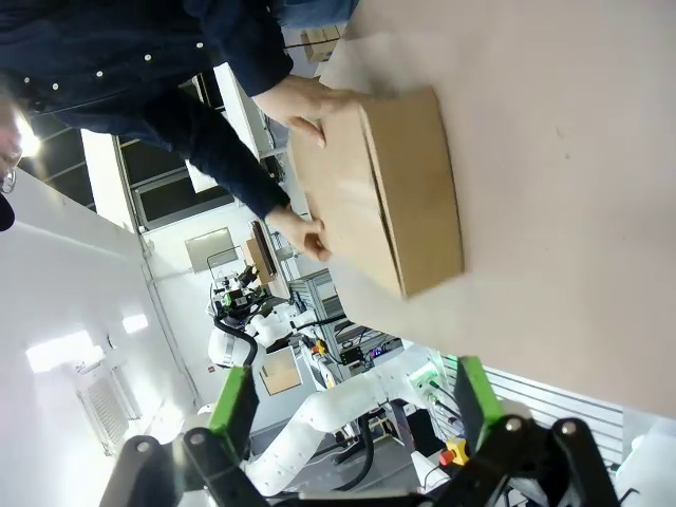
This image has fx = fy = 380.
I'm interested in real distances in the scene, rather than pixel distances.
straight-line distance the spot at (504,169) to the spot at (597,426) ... 483 mm
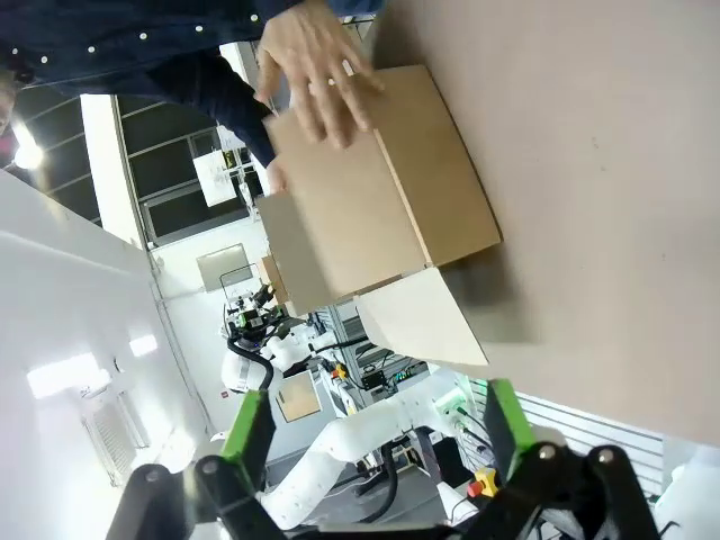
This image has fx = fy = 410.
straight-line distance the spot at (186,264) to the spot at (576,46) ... 5580 mm
